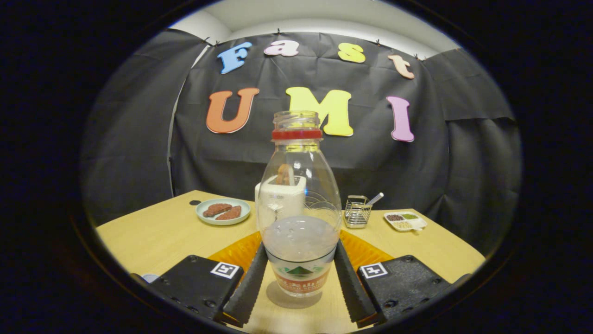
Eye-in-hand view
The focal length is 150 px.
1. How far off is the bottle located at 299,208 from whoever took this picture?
8.6cm.
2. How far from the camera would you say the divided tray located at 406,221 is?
41.8cm.
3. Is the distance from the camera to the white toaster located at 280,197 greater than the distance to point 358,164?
No.
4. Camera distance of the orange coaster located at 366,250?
9.1cm.
